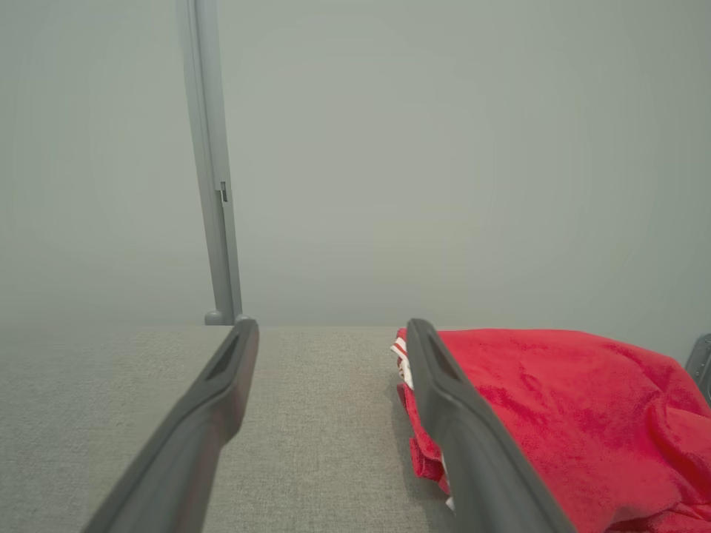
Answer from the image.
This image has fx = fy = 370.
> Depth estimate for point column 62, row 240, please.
Approximately 67.7 centimetres.
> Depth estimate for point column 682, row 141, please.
Approximately 67.1 centimetres.
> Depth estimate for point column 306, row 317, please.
Approximately 74.4 centimetres.
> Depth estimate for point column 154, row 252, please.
Approximately 69.9 centimetres.
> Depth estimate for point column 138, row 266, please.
Approximately 70.5 centimetres.
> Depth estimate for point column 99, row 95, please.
Approximately 61.0 centimetres.
